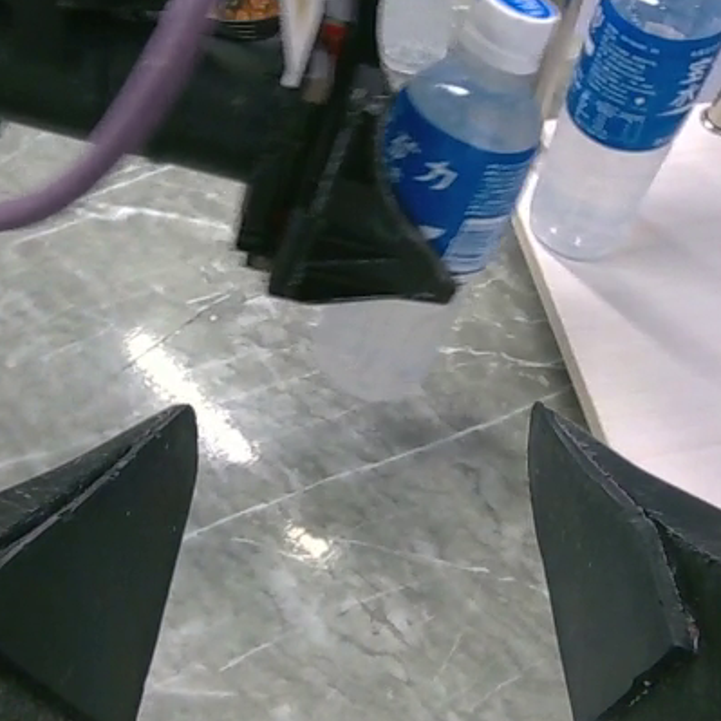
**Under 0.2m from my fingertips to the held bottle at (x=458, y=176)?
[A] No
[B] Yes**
B

